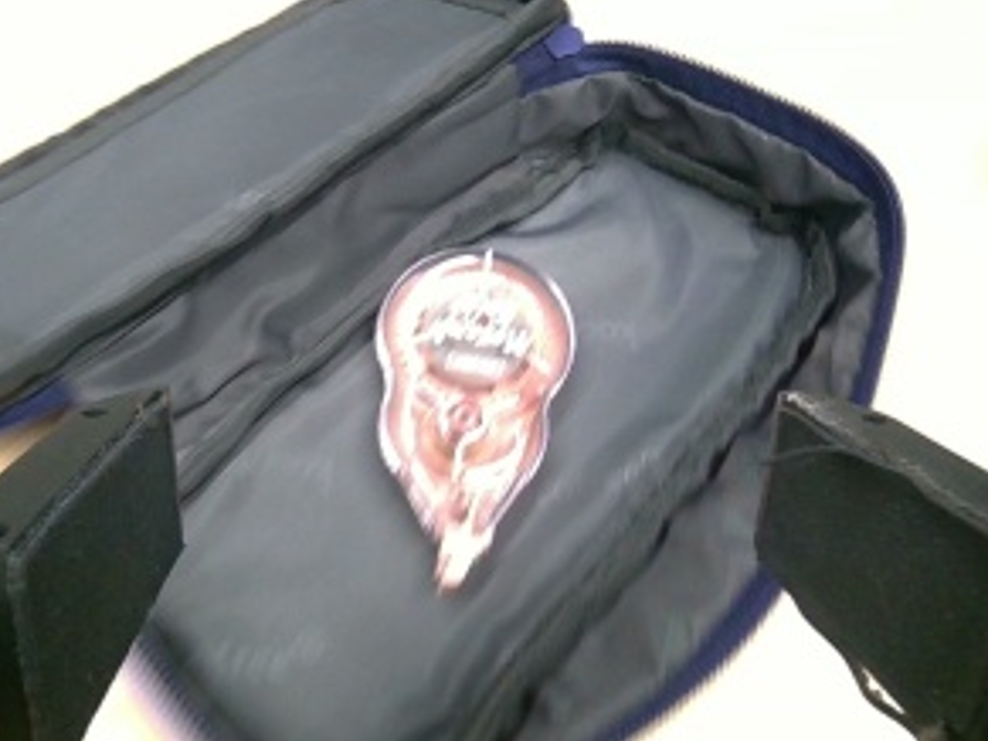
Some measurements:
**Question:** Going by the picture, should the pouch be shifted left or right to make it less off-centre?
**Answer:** right

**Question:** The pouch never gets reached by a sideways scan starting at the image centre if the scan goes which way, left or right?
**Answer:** right

